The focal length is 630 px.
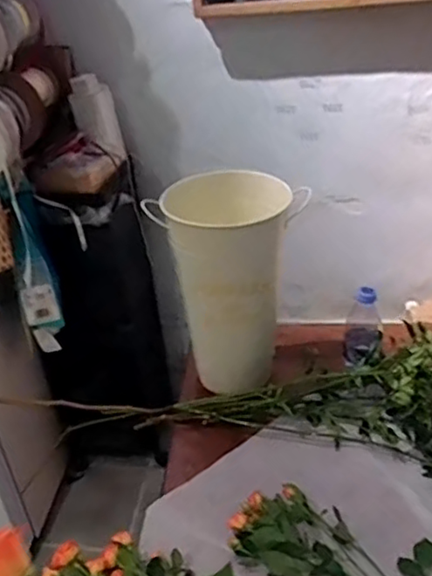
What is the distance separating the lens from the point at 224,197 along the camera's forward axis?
108.1 centimetres

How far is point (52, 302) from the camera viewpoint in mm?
1485

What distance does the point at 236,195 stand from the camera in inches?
42.01

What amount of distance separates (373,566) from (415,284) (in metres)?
1.31

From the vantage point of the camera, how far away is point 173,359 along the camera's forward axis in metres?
2.03

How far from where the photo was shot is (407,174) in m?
1.77

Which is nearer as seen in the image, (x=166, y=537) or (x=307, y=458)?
(x=166, y=537)

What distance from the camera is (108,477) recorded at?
6.241 feet

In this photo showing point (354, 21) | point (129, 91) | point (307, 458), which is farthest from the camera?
point (129, 91)

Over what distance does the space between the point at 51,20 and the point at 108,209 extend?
1.611 feet

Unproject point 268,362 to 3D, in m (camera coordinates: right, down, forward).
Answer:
(0.093, 0.133, 1.117)

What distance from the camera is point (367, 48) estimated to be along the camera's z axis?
154.2 cm

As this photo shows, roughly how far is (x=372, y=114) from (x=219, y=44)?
428mm

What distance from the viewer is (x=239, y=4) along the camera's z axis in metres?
1.48

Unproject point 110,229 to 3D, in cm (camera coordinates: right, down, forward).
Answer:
(-26.6, -14.7, 159.2)

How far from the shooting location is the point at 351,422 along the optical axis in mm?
1003

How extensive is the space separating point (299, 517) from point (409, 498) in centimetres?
16.4

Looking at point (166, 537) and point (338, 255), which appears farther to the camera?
point (338, 255)

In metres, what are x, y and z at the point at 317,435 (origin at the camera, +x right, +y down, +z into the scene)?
(0.161, 0.235, 1.001)

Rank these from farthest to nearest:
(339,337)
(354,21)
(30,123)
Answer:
1. (354,21)
2. (30,123)
3. (339,337)

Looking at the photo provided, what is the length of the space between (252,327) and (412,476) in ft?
1.07

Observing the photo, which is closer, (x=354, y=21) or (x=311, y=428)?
(x=311, y=428)

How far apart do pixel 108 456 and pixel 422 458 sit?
4.281 feet
